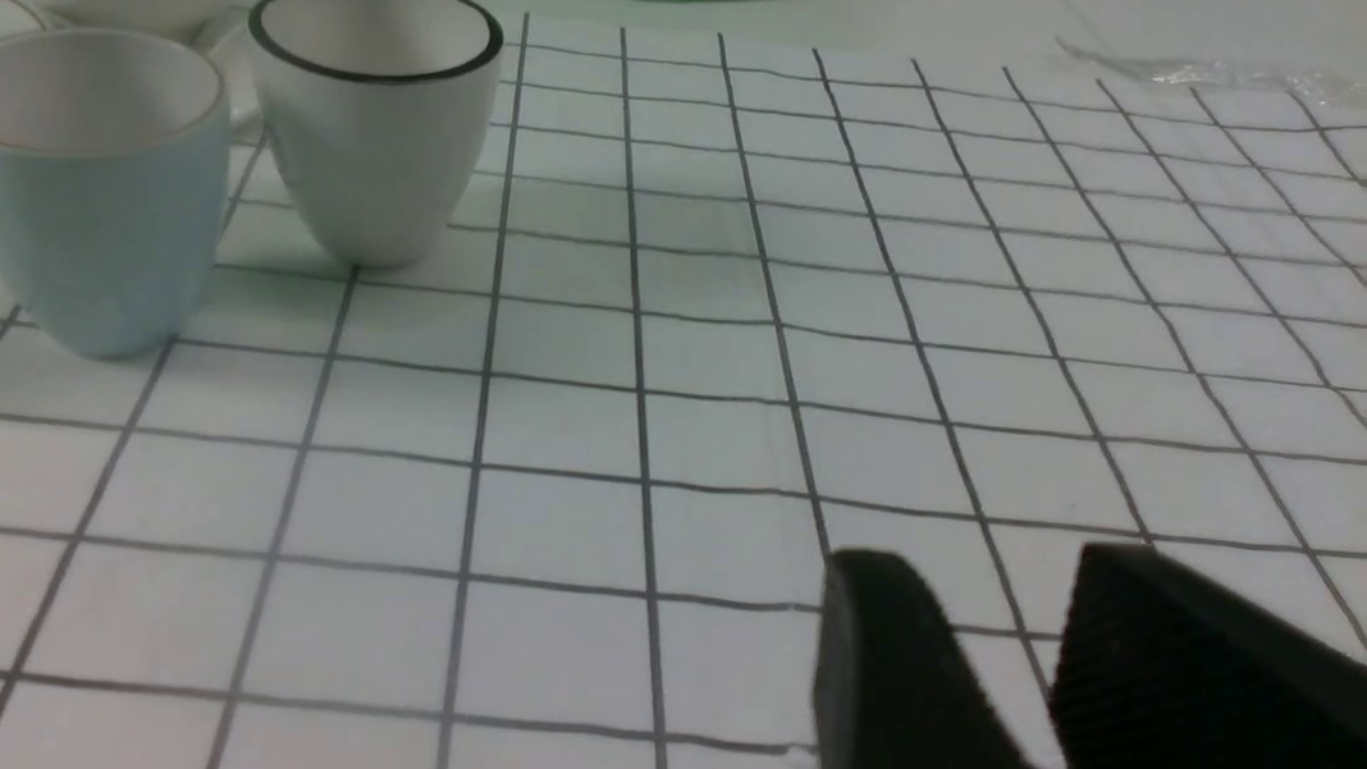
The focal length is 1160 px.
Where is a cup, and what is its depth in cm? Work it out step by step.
Position in the image: (83, 108)
Edges: (68, 29), (126, 354)
Size in pixels = sqrt((126 - 68)**2 + (354 - 29)**2) = 330 px
Physical size ~ 9.7 cm
Depth = focal length * physical size / size in pixels = 1160 * 9.7 / 330 = 34.1 cm
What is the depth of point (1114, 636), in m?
0.094
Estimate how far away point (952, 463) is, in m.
0.352
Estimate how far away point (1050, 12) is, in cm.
67.0
